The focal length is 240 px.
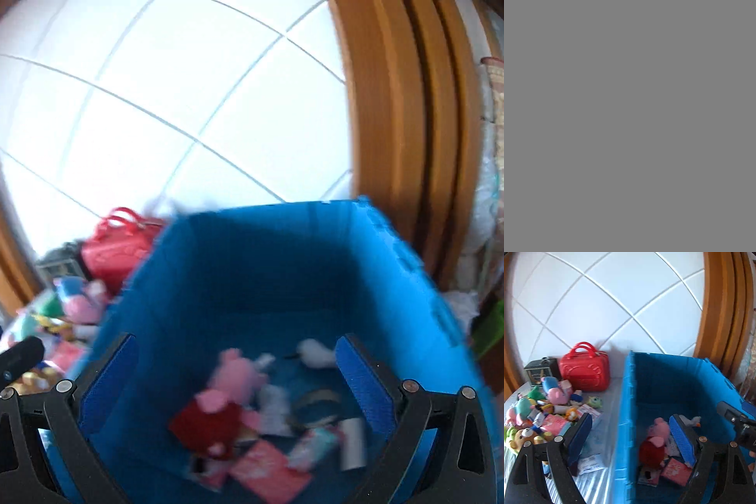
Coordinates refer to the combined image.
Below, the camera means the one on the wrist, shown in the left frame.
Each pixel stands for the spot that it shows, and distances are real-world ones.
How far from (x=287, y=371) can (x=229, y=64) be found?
0.780 meters

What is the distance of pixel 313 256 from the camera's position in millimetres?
519

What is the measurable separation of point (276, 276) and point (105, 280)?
546 mm

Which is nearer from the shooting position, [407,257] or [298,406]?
[407,257]

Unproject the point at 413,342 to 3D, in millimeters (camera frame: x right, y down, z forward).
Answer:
(199, 105, 226)

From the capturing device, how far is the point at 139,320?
29.2 cm

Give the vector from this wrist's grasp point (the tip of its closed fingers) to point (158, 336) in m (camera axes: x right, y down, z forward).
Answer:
(-0.135, 0.084, 0.201)

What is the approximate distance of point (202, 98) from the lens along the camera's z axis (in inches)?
22.18

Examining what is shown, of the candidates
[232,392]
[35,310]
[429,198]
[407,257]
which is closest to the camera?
[407,257]

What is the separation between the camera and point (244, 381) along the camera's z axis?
1.095 feet

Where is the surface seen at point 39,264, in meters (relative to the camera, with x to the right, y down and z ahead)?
(-0.896, 0.035, 0.713)

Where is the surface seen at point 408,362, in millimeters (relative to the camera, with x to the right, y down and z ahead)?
(199, 134, 229)

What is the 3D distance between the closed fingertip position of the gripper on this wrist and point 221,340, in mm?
453

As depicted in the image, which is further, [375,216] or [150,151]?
[150,151]

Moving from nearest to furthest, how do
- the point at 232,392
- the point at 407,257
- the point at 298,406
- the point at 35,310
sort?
the point at 407,257
the point at 232,392
the point at 298,406
the point at 35,310

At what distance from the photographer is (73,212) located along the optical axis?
2.372 ft

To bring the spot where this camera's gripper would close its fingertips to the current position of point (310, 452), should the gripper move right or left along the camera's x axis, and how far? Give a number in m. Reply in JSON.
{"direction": "right", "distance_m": 0.096}

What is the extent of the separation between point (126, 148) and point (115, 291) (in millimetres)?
466

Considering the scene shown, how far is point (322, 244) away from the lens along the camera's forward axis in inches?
19.89

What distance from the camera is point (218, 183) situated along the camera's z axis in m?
0.702

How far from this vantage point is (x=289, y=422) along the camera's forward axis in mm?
329

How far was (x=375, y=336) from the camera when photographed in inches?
13.54

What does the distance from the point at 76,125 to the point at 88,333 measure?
0.673m

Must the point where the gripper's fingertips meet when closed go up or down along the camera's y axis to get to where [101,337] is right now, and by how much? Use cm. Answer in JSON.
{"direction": "down", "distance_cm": 5.1}

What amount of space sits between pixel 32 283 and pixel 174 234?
3.439ft

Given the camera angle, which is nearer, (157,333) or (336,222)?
(157,333)

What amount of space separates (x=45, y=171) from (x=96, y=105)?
0.348 m
